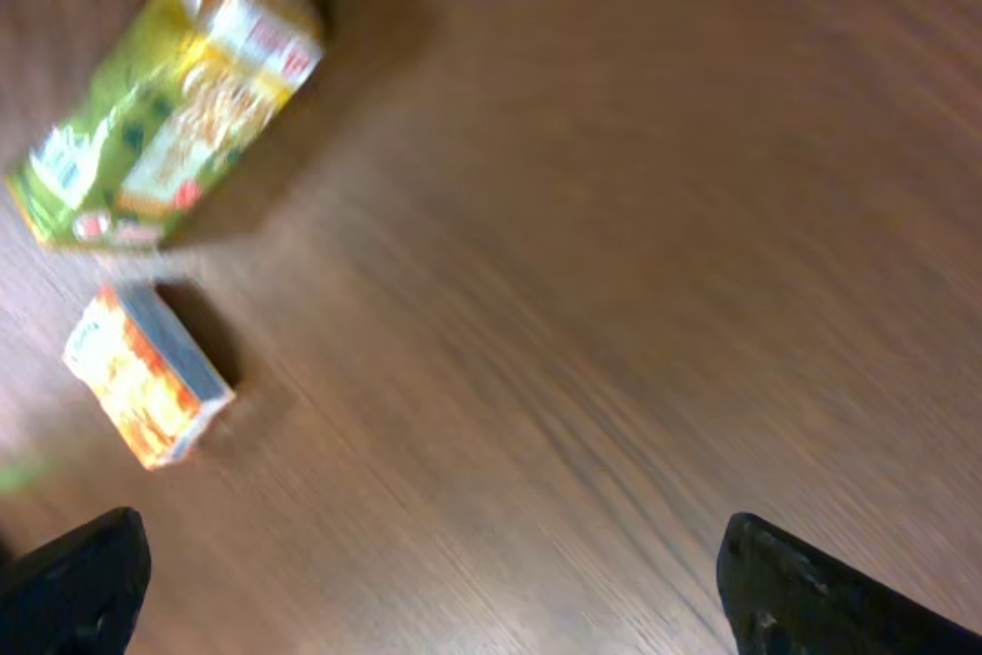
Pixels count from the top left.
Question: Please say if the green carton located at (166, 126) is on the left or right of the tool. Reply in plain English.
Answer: Looks like left.

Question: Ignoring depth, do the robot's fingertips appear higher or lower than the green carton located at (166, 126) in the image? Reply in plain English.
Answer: In the image, the robot's fingertips appear lower than the green carton located at (166, 126).

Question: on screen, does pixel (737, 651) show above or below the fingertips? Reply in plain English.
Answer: Pixel (737, 651) appears below the fingertips in the photo.

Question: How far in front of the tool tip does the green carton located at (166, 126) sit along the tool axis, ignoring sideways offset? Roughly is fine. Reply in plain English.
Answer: About 16 cm, forward only.

